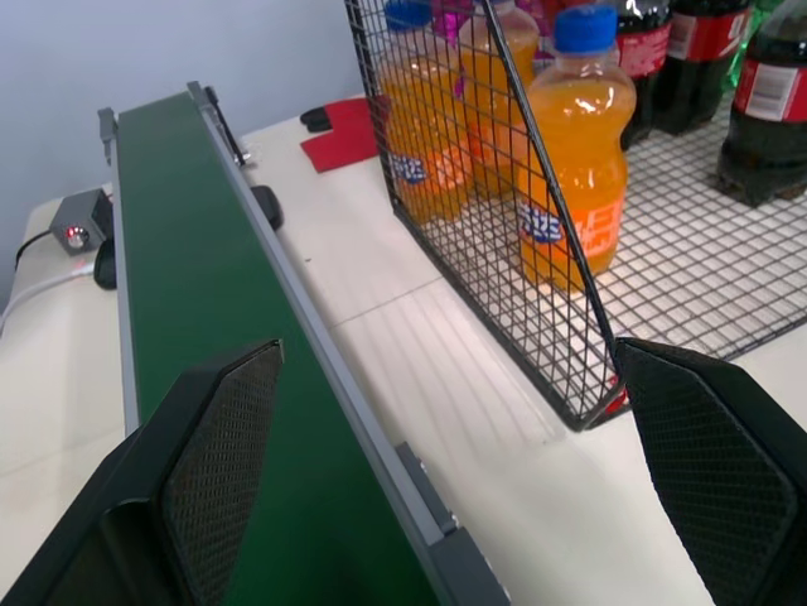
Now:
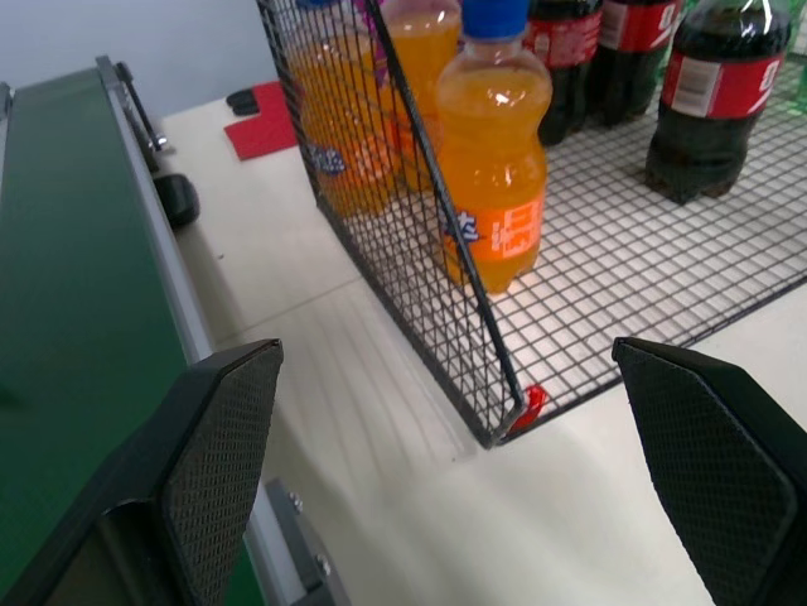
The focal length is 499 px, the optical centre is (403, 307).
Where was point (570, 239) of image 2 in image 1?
[643, 241]
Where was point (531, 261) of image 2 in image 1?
[607, 262]
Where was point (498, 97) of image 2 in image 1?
[586, 106]
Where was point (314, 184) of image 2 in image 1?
[391, 193]
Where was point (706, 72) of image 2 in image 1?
[783, 77]
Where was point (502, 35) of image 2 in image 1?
[592, 50]
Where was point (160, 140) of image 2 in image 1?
[245, 156]
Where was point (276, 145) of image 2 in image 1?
[350, 158]
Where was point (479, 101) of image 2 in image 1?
[567, 110]
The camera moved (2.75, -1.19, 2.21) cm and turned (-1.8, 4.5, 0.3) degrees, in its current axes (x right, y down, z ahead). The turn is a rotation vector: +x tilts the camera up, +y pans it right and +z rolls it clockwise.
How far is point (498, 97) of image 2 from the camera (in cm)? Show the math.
In image 1: (586, 106)
Lens distortion: small
Without the rotation = (586, 106) rotated by (1.8, -4.5, -0.3) degrees = (544, 92)
Shift in x = 544 - 498 = 46 px
Pixels from centre = 544 - 403 = 141 px
Depth = (focal length · move right - pixels from centre · move ahead) / shift = (499 · 2.75 - 141 · 2.21) / 46 = (1372.25 - 311.61) / 46 = 1060.64 / 46 = 23.1 cm
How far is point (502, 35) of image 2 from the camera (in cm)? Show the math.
In image 1: (592, 50)
Lens distortion: small
Without the rotation = (592, 50) rotated by (1.8, -4.5, -0.3) degrees = (550, 36)
Shift in x = 550 - 502 = 48 px
Pixels from centre = 550 - 403 = 147 px
Depth = (focal length · move right - pixels from centre · move ahead) / shift = (499 · 2.75 - 147 · 2.21) / 48 = (1372.25 - 324.87) / 48 = 1047.38 / 48 = 21.8 cm
